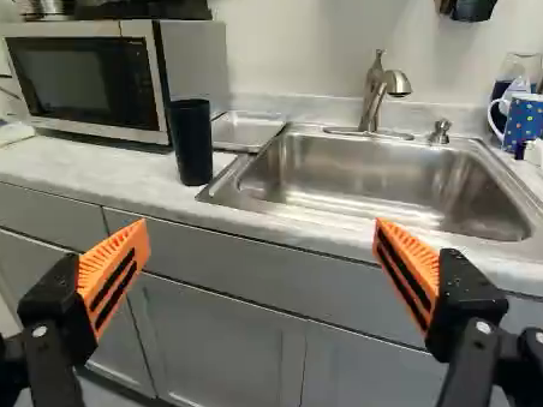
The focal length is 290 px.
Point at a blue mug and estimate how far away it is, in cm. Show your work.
Position in the image: (531, 111)
Edges: (515, 94), (535, 138)
Size in pixels = √((535 - 515)² + (138 - 94)²) = 48 px
Physical size ≈ 11.6 cm
Distance from the camera = focal length × physical size / size in pixels = 290 × 11.6 / 48 = 70.1 cm
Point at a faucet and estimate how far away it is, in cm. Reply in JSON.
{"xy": [393, 87], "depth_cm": 63.1}
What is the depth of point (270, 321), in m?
0.580
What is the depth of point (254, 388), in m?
0.710
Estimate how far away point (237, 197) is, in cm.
56.6
